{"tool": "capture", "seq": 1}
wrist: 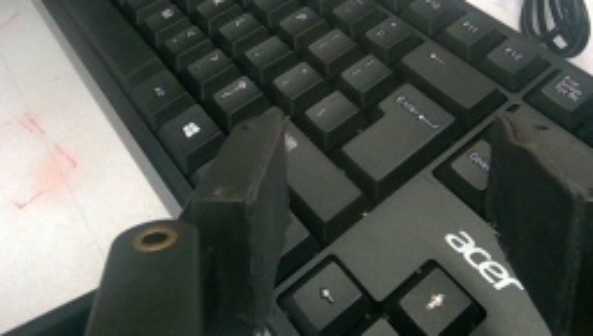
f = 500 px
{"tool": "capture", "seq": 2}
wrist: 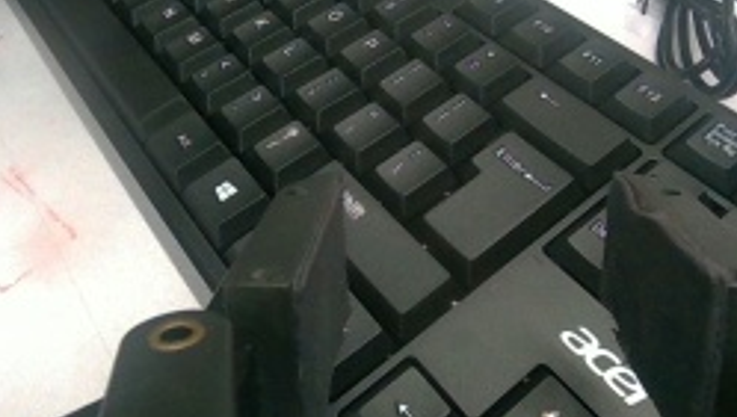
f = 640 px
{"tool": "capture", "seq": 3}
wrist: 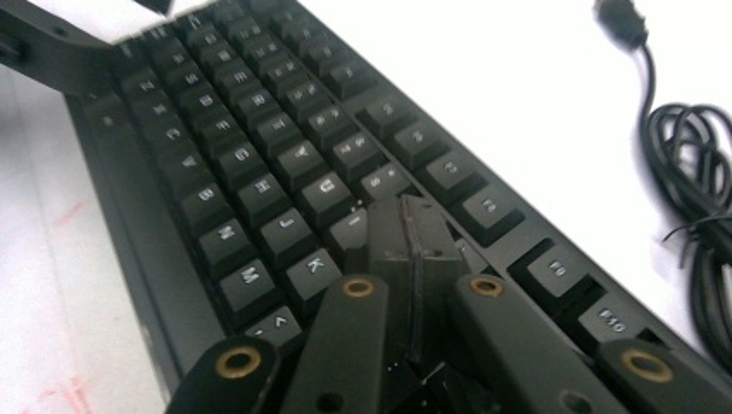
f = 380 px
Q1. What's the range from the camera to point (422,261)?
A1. Looks like 7.7 centimetres.

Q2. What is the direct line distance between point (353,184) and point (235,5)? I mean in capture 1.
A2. Best guess: 9.7 centimetres.

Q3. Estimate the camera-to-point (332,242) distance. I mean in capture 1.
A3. Looks like 14.2 centimetres.

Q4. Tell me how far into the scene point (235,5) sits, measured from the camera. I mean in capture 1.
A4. I'd estimate 19.9 centimetres.

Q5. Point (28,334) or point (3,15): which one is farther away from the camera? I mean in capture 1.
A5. Point (3,15) is the farther one.

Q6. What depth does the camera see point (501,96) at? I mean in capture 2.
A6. Estimated at 17.0 centimetres.

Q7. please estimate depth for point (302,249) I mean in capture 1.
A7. Close to 13.9 centimetres.

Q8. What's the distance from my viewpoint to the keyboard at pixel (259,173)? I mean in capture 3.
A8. Maybe 14.1 centimetres.

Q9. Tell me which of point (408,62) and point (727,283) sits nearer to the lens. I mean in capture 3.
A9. The closer one is point (727,283).

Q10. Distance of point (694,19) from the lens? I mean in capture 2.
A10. Its depth is about 19.6 centimetres.

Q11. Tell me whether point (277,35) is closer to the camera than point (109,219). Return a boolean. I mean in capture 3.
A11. false

